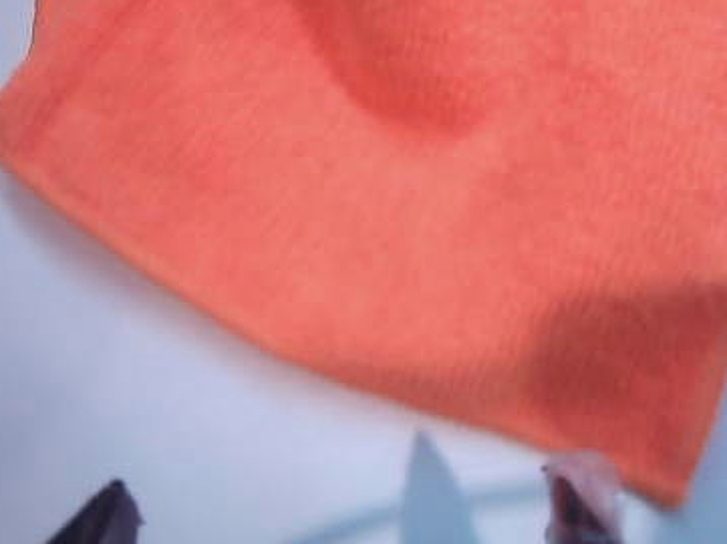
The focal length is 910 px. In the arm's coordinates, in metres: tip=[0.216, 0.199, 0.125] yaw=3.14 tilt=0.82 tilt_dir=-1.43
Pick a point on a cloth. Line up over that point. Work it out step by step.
Cloth: at (482, 21)
Going straight down, the gripper lands at: (460, 442)
Error right in the image ≈ 0.007 m
Error up in the image ≈ 0.078 m
Image right, in the arm's axes = (cos(yaw), sin(yaw)) = (cos(3.14), sin(3.14)) = (-1.000, 0.002)
Image up, in the arm's axes = (-sin(yaw), cos(yaw)) = (-0.002, -1.000)
Move = error right × image right + error up × image up = 0.007 × (-1.000, 0.002) + 0.078 × (-0.002, -1.000) = (-0.007, -0.078) m
New position = tip + move = (0.216, 0.199) + (-0.007, -0.078) = (0.209, 0.121) m
Length of the move = √((-0.007)² + (-0.078)²) = 0.078 m
Lined up to begin with (within 0.02 m)? 0.078 ≥ 0.02, so no
